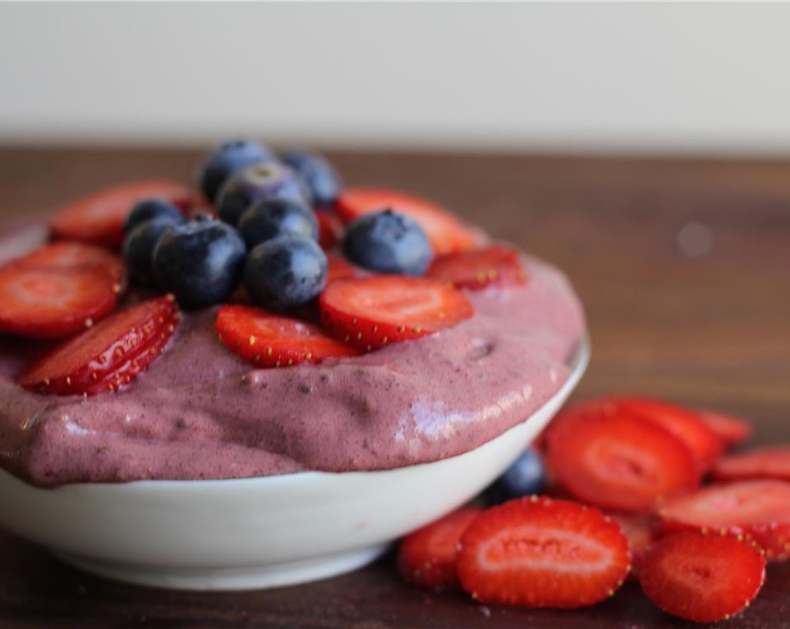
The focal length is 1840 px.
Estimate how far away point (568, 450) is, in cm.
37.3
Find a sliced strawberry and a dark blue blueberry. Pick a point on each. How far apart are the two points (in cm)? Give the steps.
Sliced strawberry: pixel (543, 555), depth ≈ 32.6 cm
Dark blue blueberry: pixel (199, 262), depth ≈ 32.7 cm
Difference across the image ≈ 8.0 cm
Depth difference = 32.7 − 32.6 = 0.1 cm
Total distance = √(difference across the image² + depth difference²) = √(8.0² + 0.1²) = 8.0 cm
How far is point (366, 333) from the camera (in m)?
0.325
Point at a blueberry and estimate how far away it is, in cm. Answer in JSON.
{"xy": [259, 189], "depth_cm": 34.9}
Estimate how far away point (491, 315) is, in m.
0.349
